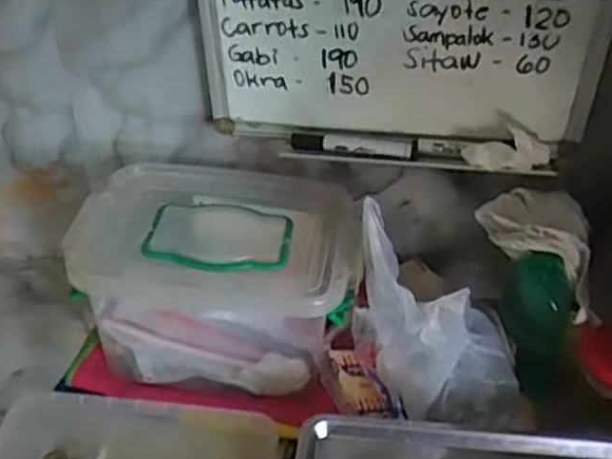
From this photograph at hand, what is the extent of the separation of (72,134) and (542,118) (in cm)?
54.5

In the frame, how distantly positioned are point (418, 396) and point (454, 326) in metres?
0.136

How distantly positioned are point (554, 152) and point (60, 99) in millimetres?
562

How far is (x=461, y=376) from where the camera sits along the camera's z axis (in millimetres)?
717

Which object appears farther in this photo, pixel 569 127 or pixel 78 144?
pixel 78 144

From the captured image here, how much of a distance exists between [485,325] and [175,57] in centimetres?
44.5

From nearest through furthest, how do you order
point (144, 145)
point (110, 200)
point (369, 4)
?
point (369, 4), point (110, 200), point (144, 145)

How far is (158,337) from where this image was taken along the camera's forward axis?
2.464ft

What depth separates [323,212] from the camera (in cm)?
80.9

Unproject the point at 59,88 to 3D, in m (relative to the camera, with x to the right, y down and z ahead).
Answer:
(-0.281, -0.161, 0.833)

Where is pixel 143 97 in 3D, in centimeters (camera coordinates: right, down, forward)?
(-18.6, -15.1, 83.0)

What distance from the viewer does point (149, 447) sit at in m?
0.750

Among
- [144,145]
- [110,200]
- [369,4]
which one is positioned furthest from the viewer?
[144,145]

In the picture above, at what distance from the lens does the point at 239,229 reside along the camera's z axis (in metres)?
0.785

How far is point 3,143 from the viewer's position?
897 mm

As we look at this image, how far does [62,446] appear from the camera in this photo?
2.459 feet

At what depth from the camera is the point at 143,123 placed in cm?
85.1

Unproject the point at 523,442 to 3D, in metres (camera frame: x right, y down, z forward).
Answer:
(0.197, 0.193, 0.642)

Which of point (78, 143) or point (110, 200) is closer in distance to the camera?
point (110, 200)

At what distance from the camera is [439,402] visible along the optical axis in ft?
2.339

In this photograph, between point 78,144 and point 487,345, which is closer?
point 487,345

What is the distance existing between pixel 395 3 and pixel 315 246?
27.2 cm

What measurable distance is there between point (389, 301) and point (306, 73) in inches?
10.35
